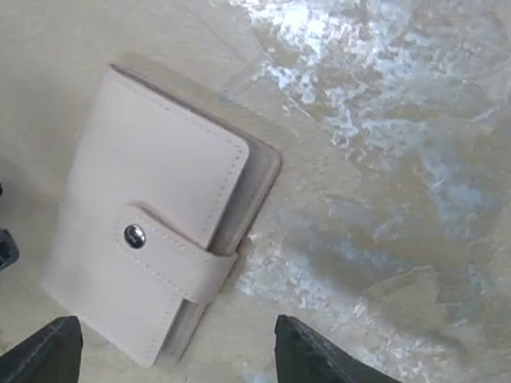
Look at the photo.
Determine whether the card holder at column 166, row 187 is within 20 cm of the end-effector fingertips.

Yes.

